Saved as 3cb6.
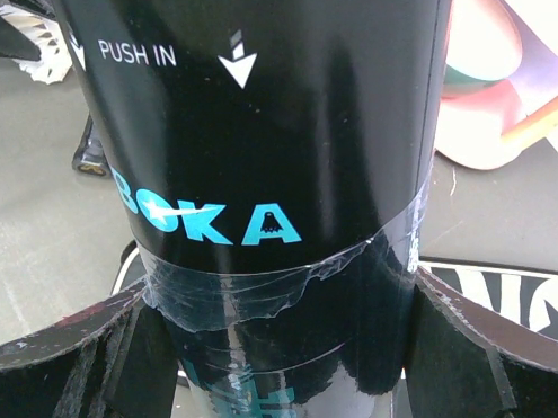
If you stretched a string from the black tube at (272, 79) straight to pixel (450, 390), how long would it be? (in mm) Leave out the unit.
78

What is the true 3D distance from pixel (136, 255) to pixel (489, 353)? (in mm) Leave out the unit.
304

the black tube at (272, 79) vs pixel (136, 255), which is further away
pixel (136, 255)

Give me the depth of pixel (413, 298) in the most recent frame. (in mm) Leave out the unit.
119

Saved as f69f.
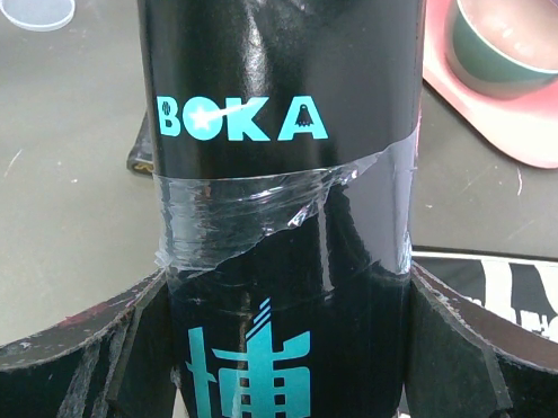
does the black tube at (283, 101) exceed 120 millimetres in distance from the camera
No

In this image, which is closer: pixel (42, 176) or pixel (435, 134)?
pixel (42, 176)

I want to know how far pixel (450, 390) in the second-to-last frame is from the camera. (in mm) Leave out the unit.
96

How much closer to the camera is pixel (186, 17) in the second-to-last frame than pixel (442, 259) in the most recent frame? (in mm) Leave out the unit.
320

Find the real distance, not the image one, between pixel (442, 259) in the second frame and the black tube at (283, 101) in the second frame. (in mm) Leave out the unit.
337

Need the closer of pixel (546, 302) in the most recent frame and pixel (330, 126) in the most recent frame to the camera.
pixel (330, 126) in the most recent frame

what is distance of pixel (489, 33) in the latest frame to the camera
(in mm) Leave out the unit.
441

